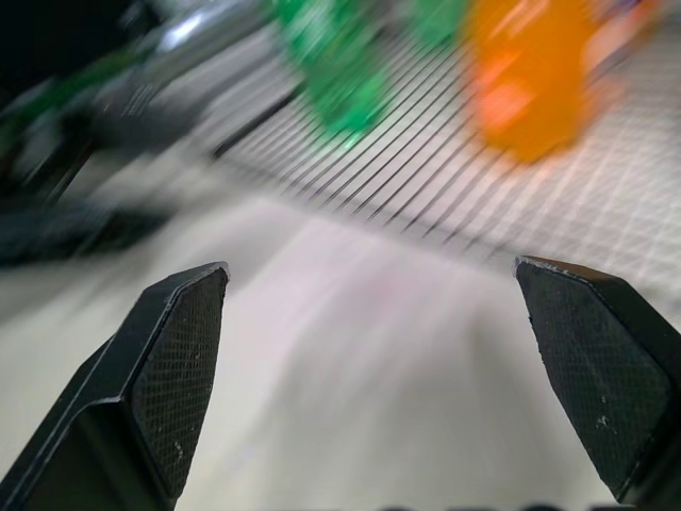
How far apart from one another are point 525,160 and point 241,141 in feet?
0.73

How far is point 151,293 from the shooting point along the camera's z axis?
0.08m

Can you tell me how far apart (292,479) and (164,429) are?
0.311 ft

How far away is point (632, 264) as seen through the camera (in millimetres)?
172

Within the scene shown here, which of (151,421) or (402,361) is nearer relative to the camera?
(151,421)

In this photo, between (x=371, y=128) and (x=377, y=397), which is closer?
(x=377, y=397)

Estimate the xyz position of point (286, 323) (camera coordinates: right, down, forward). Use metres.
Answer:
(-0.022, 0.033, 0.201)

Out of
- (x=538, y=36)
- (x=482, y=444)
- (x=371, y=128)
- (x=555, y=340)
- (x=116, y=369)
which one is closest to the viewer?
(x=116, y=369)

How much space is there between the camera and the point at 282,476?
0.485 feet

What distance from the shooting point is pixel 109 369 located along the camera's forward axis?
0.200ft

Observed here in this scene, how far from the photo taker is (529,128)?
21.5cm

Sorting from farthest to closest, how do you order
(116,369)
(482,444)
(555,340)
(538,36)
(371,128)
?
(371,128) → (538,36) → (482,444) → (555,340) → (116,369)

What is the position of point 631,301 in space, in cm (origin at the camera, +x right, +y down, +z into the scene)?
(5.0, 0.8, 7.0)

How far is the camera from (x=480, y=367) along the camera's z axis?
0.512 ft

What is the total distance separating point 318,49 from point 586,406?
0.25 meters

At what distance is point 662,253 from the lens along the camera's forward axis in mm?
172

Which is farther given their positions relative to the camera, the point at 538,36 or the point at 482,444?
the point at 538,36

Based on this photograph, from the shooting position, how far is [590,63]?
0.21 meters

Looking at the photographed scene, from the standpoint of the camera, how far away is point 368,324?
0.19m

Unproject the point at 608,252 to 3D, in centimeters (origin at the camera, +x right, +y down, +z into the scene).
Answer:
(11.8, 0.0, 18.0)

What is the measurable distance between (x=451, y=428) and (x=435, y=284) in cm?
6.8

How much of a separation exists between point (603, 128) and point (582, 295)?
8.24 inches

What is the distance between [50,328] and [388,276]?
0.20 m
